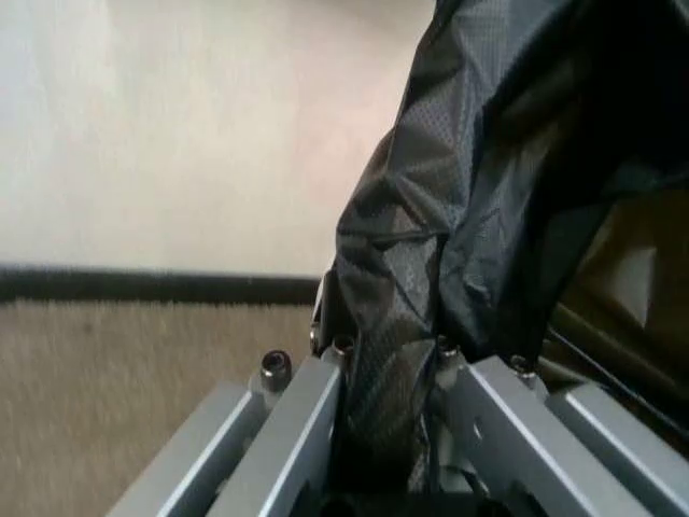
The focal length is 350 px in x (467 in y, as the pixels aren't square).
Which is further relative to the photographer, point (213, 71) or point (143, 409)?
point (143, 409)

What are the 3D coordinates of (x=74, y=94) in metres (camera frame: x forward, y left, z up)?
(0.300, 0.232, 0.108)

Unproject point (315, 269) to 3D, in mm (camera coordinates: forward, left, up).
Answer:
(559, 41, -12)

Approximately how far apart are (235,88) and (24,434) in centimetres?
37.5

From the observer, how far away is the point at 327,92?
1.187ft

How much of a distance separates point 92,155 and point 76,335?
21.2cm

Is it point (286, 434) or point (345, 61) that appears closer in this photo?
point (286, 434)

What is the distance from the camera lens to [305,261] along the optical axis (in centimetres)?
53.6

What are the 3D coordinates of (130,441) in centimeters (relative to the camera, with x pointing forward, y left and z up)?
(42.4, 25.9, -16.7)

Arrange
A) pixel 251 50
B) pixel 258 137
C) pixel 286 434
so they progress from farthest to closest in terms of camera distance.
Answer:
pixel 258 137, pixel 251 50, pixel 286 434

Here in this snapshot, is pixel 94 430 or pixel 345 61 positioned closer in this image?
pixel 345 61

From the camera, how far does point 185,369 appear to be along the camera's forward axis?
19.15 inches

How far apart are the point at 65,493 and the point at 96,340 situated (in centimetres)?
13.9

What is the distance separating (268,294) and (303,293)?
58 millimetres

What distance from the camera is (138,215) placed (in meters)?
0.404

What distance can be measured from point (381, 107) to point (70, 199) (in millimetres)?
343

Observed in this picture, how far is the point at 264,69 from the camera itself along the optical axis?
32.9cm

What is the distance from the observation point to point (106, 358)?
455 mm

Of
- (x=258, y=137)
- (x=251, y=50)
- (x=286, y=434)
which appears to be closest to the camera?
(x=286, y=434)

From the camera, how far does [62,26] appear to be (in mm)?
267

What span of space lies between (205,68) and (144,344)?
31.2cm

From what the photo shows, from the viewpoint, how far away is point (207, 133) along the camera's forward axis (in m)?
0.357

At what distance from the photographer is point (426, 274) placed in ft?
0.301
